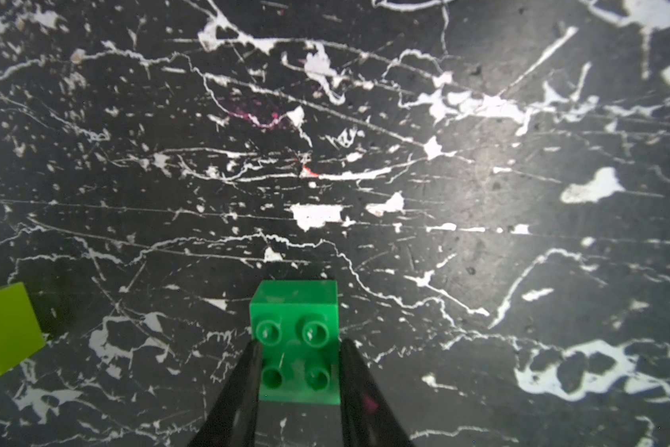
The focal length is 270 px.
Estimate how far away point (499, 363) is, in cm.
10.9
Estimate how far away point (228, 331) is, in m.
0.118
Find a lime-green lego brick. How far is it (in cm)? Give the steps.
Location: (293, 309)
Edge pixels: (262, 342), (338, 342)
Size in the image = 338 − 262 = 76 px
Physical size ≈ 2.6 cm
Depth = focal length × physical size / size in the image = 270 × 2.6 / 76 = 9.2 cm
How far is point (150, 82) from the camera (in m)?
0.104
